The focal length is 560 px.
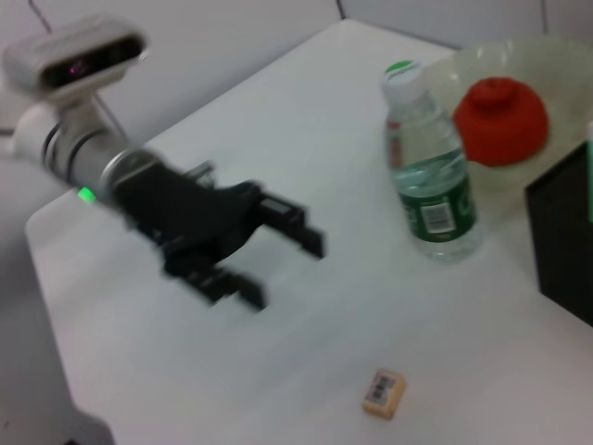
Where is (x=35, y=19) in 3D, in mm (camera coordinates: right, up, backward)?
(-353, 270, -749)

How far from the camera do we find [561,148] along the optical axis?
1.768 feet

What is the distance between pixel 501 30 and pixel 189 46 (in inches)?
17.78

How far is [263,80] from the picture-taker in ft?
2.891

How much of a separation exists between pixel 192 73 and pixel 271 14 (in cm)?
15.6

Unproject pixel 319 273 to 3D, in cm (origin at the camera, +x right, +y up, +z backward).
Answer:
(1.6, -4.9, -54.2)

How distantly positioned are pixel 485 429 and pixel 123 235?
1.612 ft

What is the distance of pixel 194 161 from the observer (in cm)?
77.7

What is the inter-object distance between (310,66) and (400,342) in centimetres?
53.0

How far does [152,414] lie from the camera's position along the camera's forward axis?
49.0 centimetres

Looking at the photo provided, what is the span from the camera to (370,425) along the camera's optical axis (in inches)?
16.33

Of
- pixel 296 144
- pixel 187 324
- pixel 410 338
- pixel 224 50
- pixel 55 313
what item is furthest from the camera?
pixel 224 50

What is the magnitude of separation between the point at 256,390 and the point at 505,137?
0.324 meters

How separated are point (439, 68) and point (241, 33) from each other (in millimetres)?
372

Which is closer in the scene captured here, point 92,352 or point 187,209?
point 187,209

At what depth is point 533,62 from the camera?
0.594 m

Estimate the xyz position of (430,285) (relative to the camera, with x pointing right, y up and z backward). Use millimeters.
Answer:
(111, -53, -488)

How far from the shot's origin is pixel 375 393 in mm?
421

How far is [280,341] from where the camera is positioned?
49.9 centimetres

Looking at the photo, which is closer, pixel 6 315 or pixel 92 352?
pixel 92 352

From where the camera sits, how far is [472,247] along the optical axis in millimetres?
492

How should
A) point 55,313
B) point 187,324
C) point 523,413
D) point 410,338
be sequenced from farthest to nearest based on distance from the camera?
1. point 55,313
2. point 187,324
3. point 410,338
4. point 523,413

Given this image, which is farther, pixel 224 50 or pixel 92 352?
pixel 224 50
